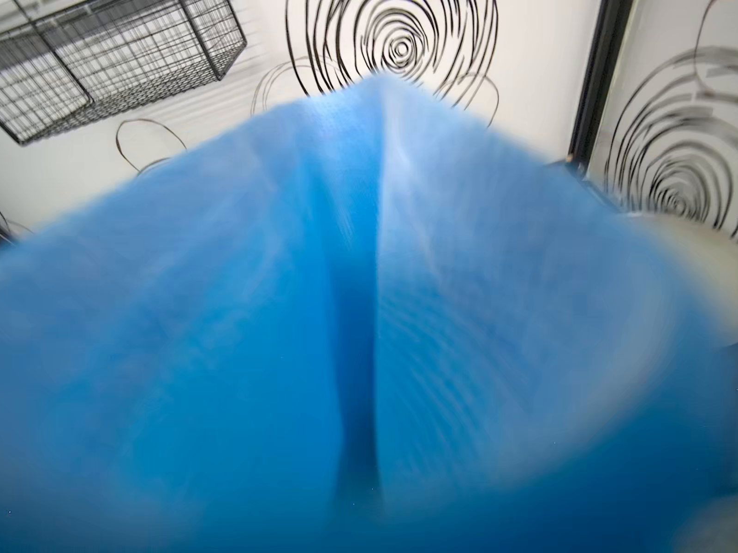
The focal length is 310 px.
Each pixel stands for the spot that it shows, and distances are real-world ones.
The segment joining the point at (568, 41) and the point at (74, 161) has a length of 35.0 in.
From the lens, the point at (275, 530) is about 2.4 in away.
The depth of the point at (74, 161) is 23.2 in.
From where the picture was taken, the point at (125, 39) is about 17.8 in away.
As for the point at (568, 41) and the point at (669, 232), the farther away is the point at (568, 41).
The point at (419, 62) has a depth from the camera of 19.6 in.
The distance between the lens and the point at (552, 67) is 20.0 in.
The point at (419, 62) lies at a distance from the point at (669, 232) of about 16.7 in.
